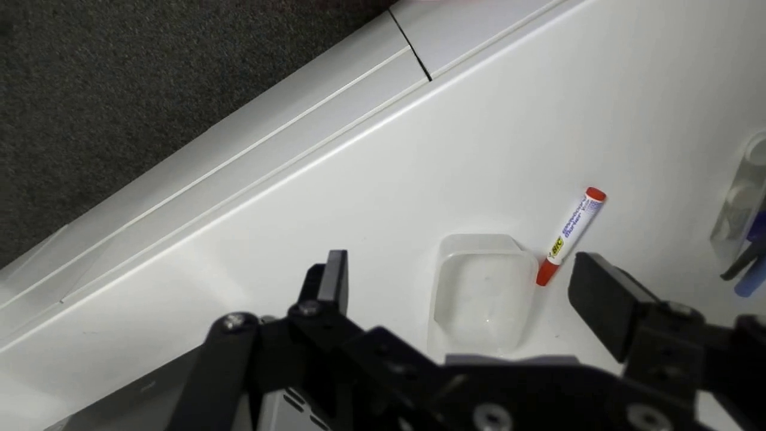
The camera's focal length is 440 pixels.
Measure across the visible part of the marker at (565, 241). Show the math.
True span ≈ 13.7 cm
Edge pixels: (538, 284), (599, 190)
Apparent span = √((599 − 538)² + (284 − 190)²) = 112 px
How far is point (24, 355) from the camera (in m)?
0.559
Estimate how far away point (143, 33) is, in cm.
121.2
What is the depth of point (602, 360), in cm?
63.5
